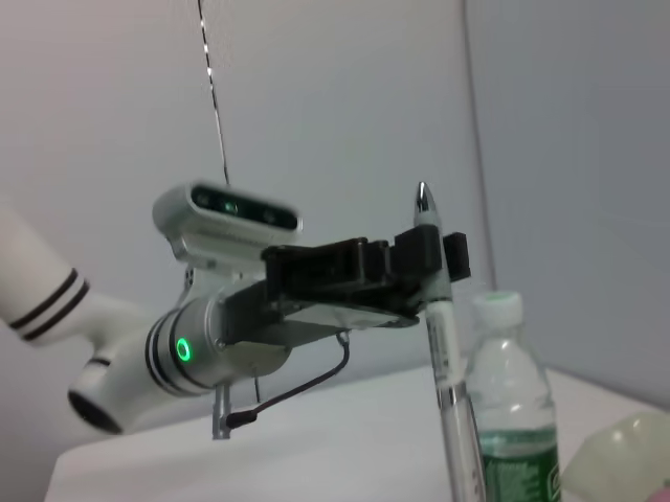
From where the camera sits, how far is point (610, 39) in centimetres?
64.5

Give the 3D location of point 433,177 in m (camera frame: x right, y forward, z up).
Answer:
(0.127, 0.880, 0.105)

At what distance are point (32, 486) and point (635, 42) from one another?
0.811 meters

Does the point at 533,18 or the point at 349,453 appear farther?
the point at 533,18

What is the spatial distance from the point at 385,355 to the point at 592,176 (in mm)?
363

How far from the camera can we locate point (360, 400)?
78.6 centimetres

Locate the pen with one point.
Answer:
(449, 366)

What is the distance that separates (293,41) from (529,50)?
29.0 centimetres

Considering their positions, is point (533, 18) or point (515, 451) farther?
point (533, 18)

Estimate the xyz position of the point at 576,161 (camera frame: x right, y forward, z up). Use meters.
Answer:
(0.263, 0.717, 0.102)

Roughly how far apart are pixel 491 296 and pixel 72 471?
0.505 m

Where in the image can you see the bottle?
(510, 419)

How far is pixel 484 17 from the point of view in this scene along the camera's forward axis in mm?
828

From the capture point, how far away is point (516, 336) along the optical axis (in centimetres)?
41.1

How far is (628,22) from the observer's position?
2.041 feet

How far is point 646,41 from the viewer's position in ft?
1.990

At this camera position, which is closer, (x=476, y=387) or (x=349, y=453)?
(x=476, y=387)

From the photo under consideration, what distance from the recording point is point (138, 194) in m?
0.768

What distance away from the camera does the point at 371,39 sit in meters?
0.839
